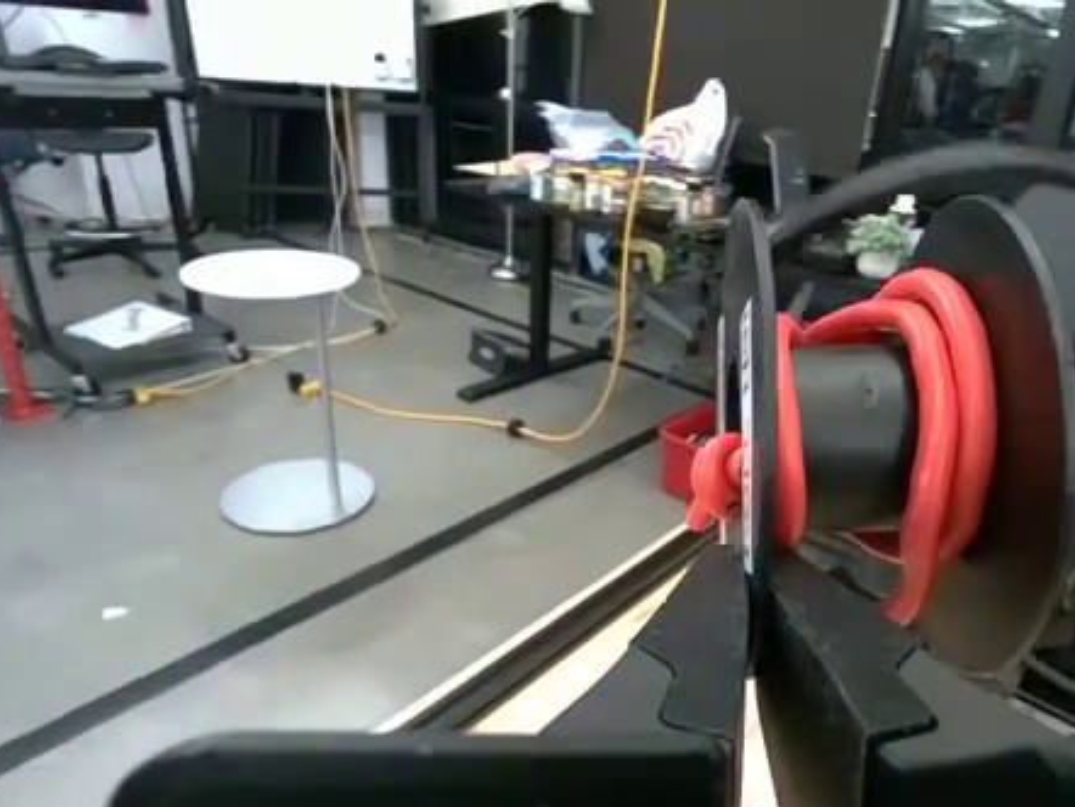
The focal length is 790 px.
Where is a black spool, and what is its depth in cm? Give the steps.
Pixel: (854, 390)
Opposite edges: (854, 346), (854, 531)
Span in the image = 531 - 346 = 185 px
Real span ≈ 3.0 cm
Distance from the camera = focal length * real span / span in the image = 790 * 3.0 / 185 = 12.8 cm
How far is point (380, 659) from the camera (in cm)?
169.0
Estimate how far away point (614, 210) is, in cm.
228.9
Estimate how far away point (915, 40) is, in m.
3.182
